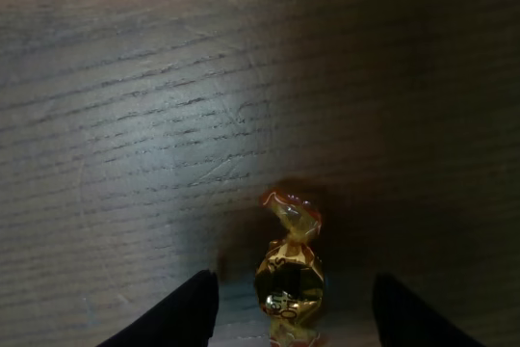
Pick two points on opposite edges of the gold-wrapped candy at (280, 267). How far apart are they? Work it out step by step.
True size ≈ 1.8 cm
Endpoints: (258, 267), (321, 267)
Size in the image = 321 - 258 = 63 px
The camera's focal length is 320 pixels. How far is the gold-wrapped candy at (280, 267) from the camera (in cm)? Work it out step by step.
Depth = focal length × true size / size in the image = 320 × 1.8 / 63 = 9.1 cm
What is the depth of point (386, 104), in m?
0.094
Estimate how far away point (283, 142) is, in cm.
9.5
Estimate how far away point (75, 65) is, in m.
0.087
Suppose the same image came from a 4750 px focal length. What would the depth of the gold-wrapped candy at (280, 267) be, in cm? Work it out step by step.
Depth = focal length × true size / size in the image = 4750 × 1.8 / 63 = 135.7 cm
